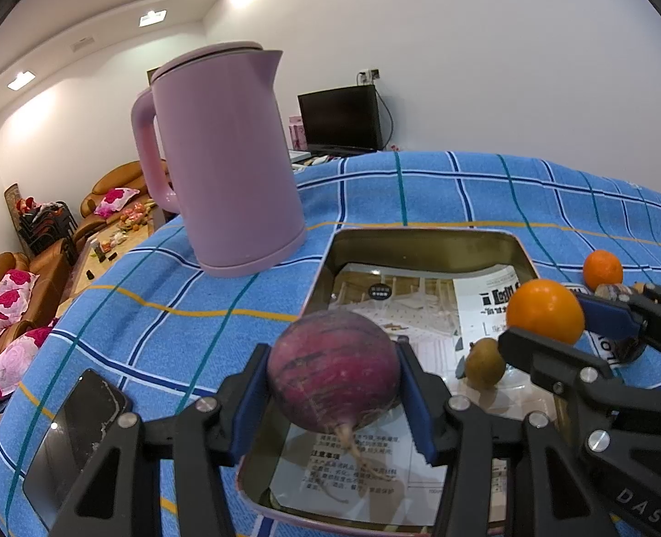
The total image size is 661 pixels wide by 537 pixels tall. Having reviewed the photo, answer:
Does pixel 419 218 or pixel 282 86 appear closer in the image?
pixel 419 218

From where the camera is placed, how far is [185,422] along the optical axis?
6.4 centimetres

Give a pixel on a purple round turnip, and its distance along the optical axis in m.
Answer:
[334,367], 0.085 m

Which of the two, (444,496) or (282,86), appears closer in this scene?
(444,496)

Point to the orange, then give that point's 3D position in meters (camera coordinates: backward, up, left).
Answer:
(545, 310), at (-0.091, -0.017, -0.090)

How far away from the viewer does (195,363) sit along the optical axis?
18.3cm

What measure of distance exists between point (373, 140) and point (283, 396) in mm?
1795

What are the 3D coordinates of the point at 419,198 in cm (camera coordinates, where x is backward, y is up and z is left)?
(-32.2, 8.6, -10.9)

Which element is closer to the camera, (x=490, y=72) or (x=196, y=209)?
(x=196, y=209)

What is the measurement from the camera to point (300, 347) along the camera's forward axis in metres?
0.091

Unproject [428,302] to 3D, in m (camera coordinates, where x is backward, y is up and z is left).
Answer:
(-0.207, -0.026, -0.076)

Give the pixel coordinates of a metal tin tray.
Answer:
(428, 241)

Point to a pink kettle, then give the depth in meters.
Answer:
(222, 163), 0.224 meters

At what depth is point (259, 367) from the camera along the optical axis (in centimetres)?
9.8

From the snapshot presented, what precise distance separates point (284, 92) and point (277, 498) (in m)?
2.811

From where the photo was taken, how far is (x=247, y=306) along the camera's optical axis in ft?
0.751

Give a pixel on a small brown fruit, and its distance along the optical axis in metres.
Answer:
(485, 362), 0.130 metres

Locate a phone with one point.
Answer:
(80, 429)

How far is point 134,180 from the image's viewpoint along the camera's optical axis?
2807 mm

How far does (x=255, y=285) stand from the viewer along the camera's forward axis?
10.16 inches

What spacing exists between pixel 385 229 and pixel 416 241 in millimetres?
28

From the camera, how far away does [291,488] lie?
0.108 meters

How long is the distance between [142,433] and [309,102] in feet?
7.331
